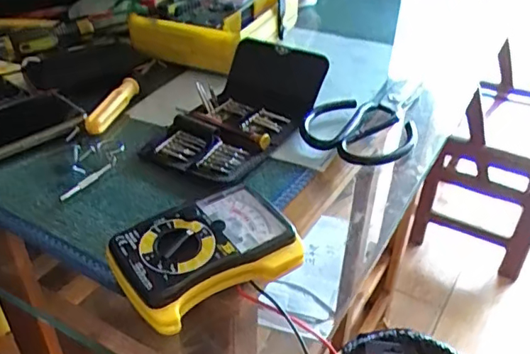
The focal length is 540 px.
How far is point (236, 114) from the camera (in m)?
0.482
